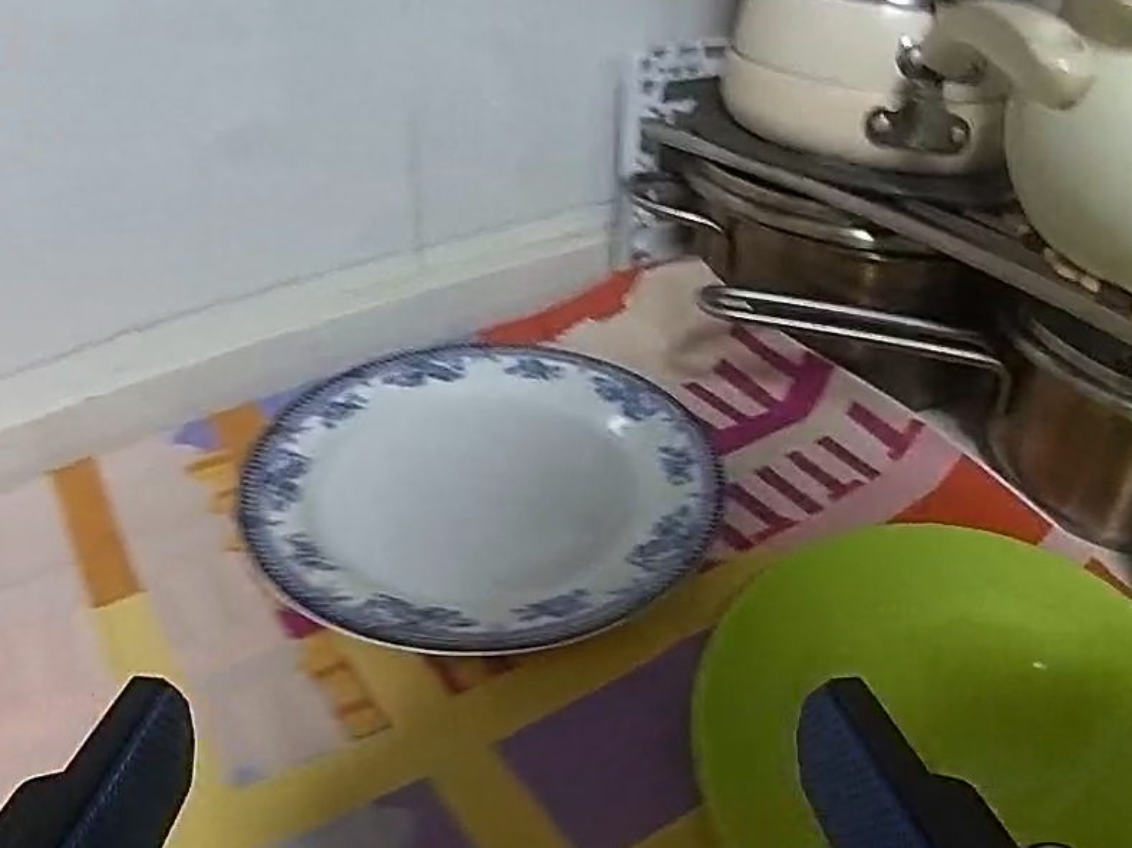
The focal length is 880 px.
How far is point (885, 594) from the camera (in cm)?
32.9
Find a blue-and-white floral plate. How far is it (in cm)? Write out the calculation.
Position in the image: (452, 495)
Edge pixels: (238, 499), (719, 499)
Apparent size = 719 - 238 = 481 px
Real size ~ 21.2 cm
Depth = focal length * real size / apparent size = 880 * 21.2 / 481 = 38.8 cm
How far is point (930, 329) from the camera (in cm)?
40.0
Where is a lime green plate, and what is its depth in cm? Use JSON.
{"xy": [1010, 665], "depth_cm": 30.2}
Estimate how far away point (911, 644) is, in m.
0.316
